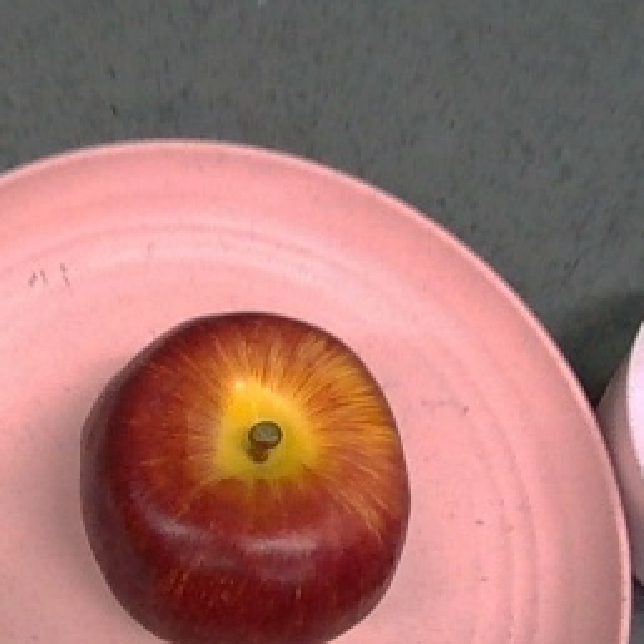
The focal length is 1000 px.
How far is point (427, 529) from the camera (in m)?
0.28
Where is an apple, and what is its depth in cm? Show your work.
Location: (241, 479)
Endpoints: (81, 484), (407, 484)
Size in the image = 407 − 81 = 326 px
True size ≈ 7.1 cm
Distance from the camera = focal length × true size ÷ size in the image = 1000 × 7.1 ÷ 326 = 21.8 cm
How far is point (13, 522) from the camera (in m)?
0.27
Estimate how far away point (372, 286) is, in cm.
30.7
